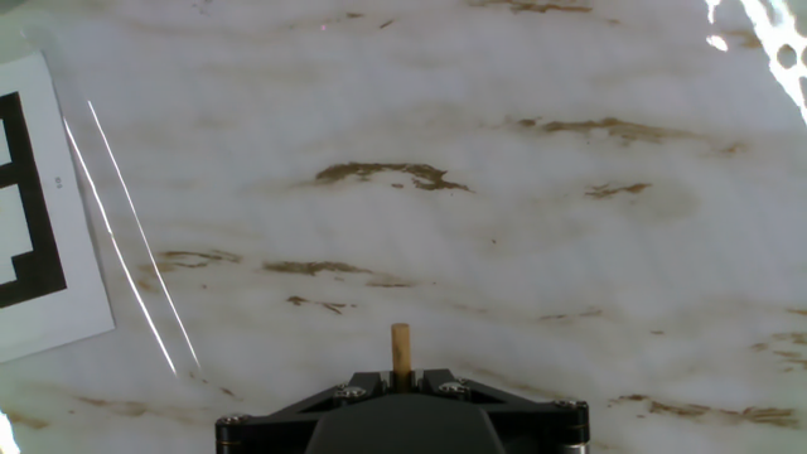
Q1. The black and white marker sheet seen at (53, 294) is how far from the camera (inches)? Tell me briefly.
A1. Maybe 16.0 inches.

